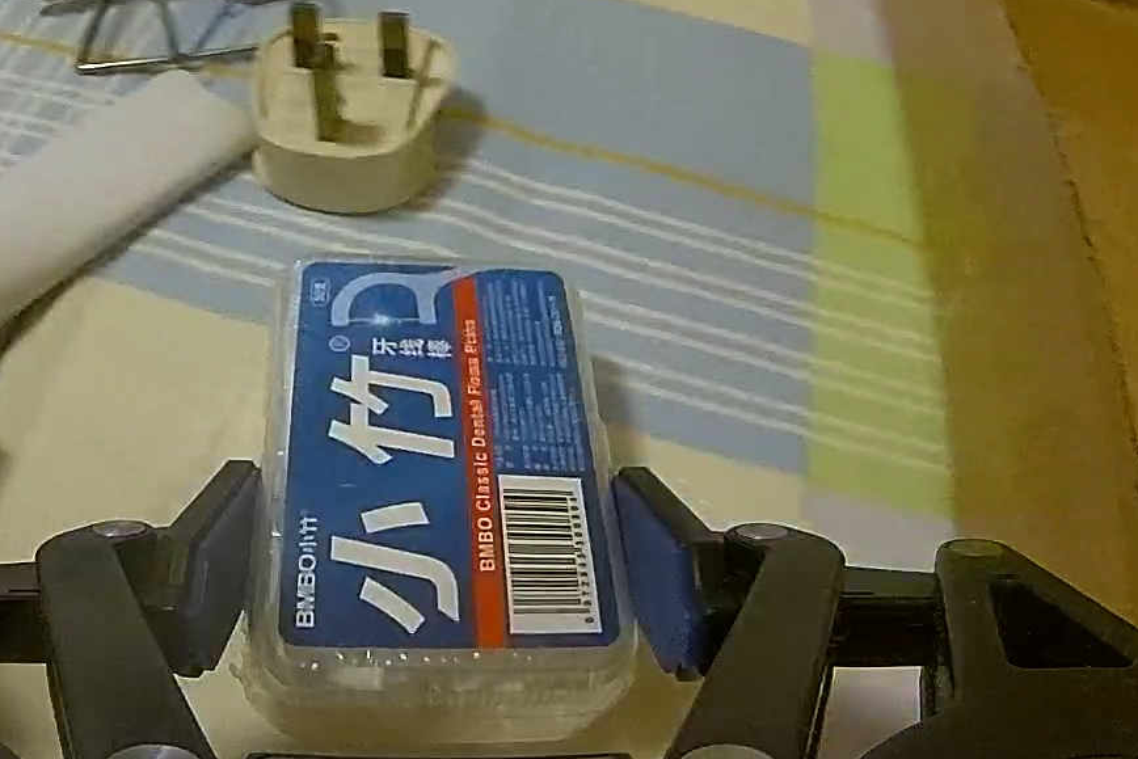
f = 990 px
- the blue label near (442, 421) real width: 4.1cm
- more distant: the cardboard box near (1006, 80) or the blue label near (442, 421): the cardboard box
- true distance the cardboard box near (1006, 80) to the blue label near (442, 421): 13.8cm
